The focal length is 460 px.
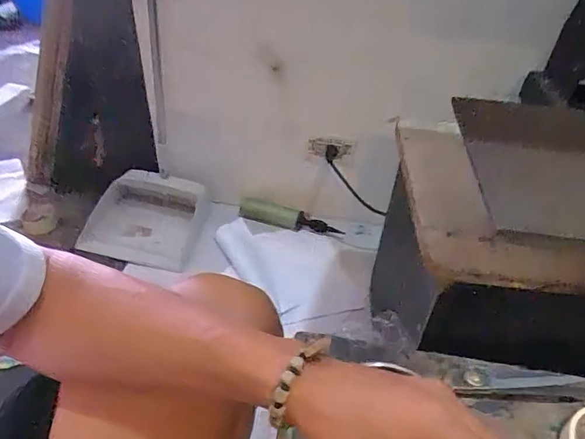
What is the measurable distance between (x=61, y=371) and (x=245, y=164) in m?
1.01

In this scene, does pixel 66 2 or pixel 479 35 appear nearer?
pixel 479 35

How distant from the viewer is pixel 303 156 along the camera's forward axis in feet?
3.85

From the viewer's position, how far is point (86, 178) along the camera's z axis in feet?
4.27

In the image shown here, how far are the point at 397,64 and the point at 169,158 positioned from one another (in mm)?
853

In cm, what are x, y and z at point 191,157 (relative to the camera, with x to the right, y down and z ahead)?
(-30.4, -18.5, 139.4)

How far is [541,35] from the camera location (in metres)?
0.84

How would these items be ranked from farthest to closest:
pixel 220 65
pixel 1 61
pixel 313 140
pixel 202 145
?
1. pixel 1 61
2. pixel 202 145
3. pixel 313 140
4. pixel 220 65

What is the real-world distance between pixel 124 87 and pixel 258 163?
39.3cm

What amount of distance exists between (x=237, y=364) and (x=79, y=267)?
0.17 m

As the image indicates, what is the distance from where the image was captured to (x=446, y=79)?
91.4cm

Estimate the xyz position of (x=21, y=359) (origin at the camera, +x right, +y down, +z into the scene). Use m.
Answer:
(-0.206, 0.106, 0.352)

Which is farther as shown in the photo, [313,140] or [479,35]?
[313,140]

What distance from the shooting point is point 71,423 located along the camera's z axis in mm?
363

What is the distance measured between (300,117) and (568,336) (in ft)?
2.33

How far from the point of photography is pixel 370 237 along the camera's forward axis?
3.843ft

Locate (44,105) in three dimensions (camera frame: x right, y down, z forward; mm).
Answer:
(-655, -300, 1226)

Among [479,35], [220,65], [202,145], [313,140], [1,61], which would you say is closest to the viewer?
[479,35]

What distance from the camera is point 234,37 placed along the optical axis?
0.84m

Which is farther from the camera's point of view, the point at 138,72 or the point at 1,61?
the point at 1,61

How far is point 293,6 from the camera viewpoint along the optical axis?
0.64 meters

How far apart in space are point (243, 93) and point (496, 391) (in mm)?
865

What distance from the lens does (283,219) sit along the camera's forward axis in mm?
1216
